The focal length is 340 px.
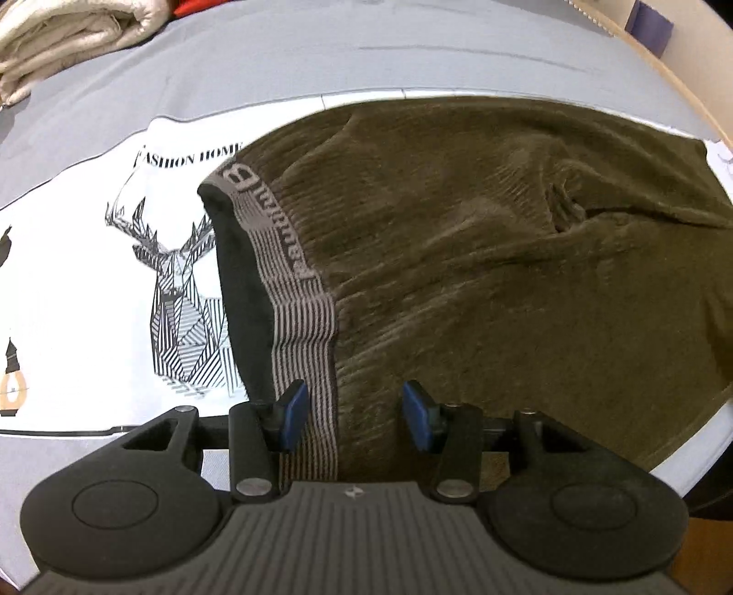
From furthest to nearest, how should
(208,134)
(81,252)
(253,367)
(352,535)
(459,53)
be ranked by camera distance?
(459,53), (208,134), (81,252), (253,367), (352,535)

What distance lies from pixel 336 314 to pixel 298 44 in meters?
0.439

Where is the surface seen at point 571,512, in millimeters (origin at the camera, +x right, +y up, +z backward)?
(40, -39, -46)

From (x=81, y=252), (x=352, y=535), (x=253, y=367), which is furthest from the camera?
(x=81, y=252)

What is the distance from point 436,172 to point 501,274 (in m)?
0.108

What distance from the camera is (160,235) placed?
0.261 metres

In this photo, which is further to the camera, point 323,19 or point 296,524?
point 323,19

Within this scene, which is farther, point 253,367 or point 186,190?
point 186,190

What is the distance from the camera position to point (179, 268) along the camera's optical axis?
0.252 metres

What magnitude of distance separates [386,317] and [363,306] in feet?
0.056

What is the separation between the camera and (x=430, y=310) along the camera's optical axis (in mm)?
225

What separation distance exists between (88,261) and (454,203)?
33.9 centimetres

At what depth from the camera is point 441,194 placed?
268mm

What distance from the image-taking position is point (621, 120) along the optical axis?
1.019 ft

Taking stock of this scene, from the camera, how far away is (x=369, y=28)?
42.0 cm

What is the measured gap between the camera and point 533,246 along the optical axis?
243 mm

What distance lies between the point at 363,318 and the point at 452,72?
0.391 metres

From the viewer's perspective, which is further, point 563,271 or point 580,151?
point 580,151

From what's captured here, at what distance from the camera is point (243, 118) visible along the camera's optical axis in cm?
32.2

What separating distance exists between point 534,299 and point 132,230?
0.349 meters

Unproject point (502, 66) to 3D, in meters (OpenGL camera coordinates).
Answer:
(0.225, 0.379, -0.403)

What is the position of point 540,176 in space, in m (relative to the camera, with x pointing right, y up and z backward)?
(0.177, 0.127, -0.282)

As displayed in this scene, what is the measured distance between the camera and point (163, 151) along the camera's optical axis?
0.961 ft
